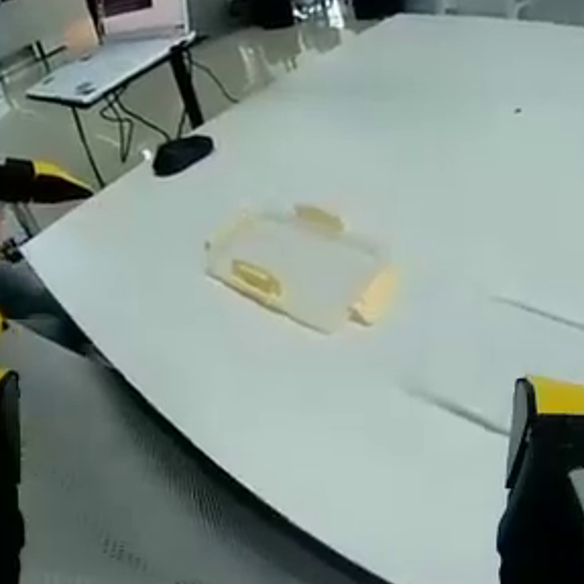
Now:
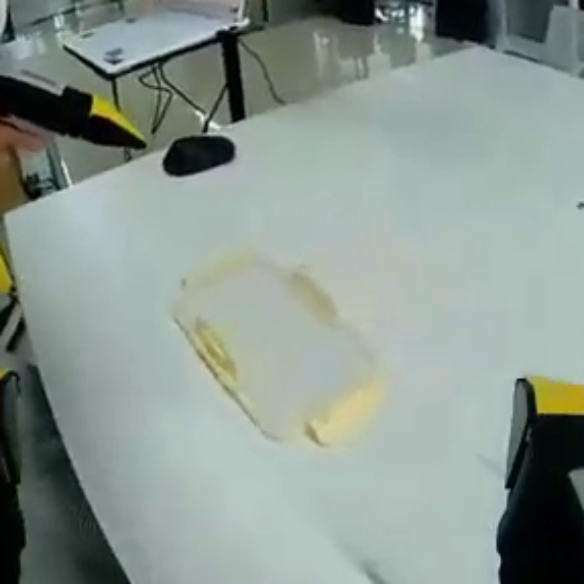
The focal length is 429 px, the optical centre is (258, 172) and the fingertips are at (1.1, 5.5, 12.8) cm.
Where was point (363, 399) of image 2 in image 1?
[383, 281]
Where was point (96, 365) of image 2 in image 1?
[150, 327]
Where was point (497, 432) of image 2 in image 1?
[505, 279]
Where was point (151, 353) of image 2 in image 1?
[197, 302]
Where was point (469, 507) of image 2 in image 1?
[503, 335]
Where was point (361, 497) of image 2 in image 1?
[413, 351]
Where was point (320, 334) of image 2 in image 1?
[332, 248]
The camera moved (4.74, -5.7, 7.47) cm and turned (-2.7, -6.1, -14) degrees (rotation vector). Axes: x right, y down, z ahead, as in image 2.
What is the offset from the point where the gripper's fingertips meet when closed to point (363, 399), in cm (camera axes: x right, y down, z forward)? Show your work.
Same point in image 1: (383, 281)
Lens distortion: too large to triangulate
Depth: about 27.5 cm
Right of the camera: about 7.6 cm
Down from the camera: about 16.6 cm
Offset = (right, down, depth) - fingertips = (7.6, 16.6, 27.5) - (1.1, 5.5, 12.8) = (6.5, 11.1, 14.7) cm
Between the fingers? no
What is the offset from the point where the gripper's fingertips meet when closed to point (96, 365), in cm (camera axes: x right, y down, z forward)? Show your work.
Same point in image 1: (150, 327)
Lens distortion: too large to triangulate
Depth: about 31.6 cm
Right of the camera: about -13.6 cm
Down from the camera: about 16.2 cm
Offset = (right, down, depth) - fingertips = (-13.6, 16.2, 31.6) - (1.1, 5.5, 12.8) = (-14.7, 10.7, 18.8) cm
Between the fingers? no
